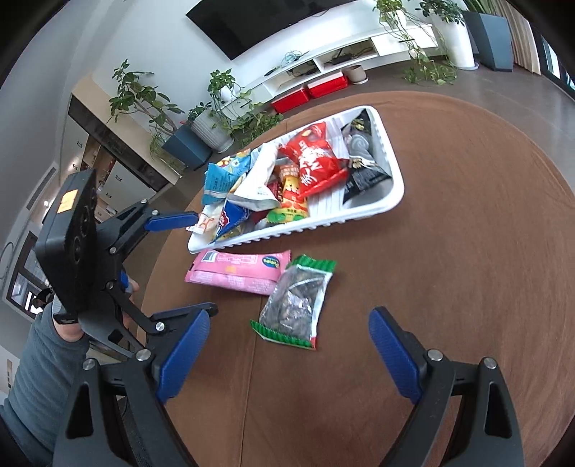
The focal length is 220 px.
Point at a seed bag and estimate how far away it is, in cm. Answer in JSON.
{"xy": [297, 304], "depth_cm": 18.5}
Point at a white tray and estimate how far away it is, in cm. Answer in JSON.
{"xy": [394, 172], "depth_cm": 17.3}
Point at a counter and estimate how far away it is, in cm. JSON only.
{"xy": [467, 252], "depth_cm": 13.4}
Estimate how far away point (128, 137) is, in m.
2.085
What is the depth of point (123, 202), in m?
3.225
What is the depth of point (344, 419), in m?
0.124
